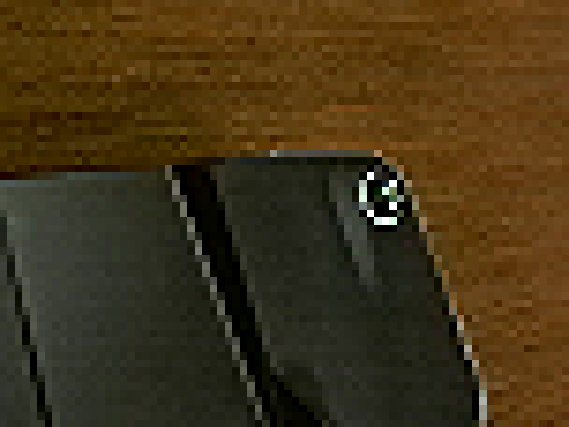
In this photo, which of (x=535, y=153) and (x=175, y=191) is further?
(x=535, y=153)

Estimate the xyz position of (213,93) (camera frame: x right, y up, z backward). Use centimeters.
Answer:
(-9.9, 16.5, -93.4)

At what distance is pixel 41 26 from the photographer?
0.82 metres

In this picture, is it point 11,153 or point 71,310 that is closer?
point 71,310

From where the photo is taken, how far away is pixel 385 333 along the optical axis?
25.35 inches

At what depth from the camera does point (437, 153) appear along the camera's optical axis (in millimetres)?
1099

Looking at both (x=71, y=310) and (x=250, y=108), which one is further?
(x=250, y=108)

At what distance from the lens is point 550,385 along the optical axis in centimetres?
113.1

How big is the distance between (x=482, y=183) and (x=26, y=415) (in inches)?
34.42

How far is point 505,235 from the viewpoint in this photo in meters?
1.15

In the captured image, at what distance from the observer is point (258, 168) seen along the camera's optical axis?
0.62 meters

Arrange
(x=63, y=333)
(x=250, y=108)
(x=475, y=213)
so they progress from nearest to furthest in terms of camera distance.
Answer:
(x=63, y=333) → (x=250, y=108) → (x=475, y=213)

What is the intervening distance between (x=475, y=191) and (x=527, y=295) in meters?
0.18

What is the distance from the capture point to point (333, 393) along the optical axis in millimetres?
584

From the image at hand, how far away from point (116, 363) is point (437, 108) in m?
0.75

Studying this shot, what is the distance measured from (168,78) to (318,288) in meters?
0.42

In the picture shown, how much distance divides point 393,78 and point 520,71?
280 mm

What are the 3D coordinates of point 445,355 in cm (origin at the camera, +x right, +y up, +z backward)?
(14.8, -13.6, -68.5)

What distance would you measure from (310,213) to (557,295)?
694 millimetres

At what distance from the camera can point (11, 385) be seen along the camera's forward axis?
1.432 ft

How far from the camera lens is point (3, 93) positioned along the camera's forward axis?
0.76 m

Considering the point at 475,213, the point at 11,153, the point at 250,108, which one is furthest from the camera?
the point at 475,213

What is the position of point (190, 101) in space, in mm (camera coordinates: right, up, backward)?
(-127, 152, -914)
